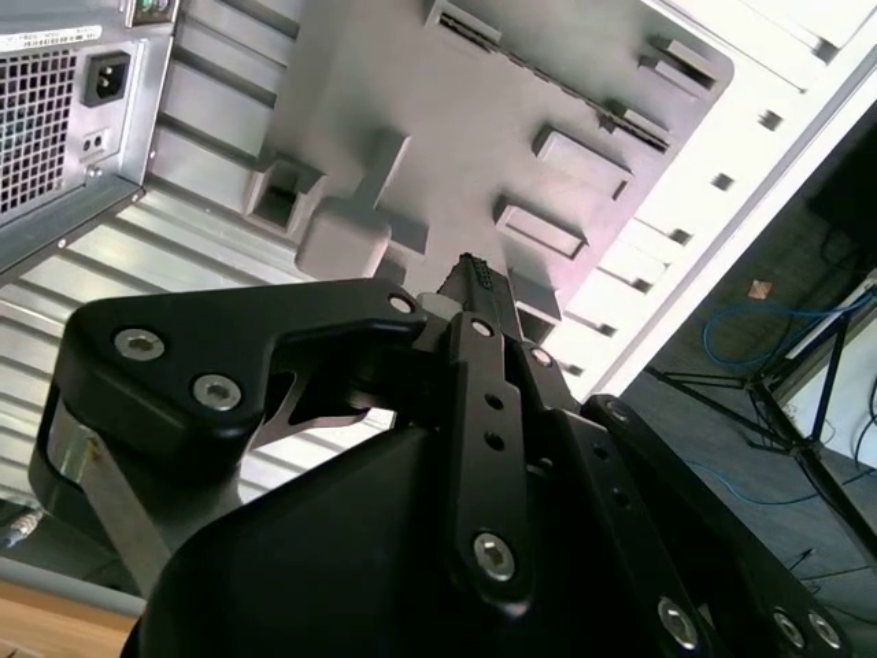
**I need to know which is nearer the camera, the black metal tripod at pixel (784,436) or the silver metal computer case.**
The silver metal computer case

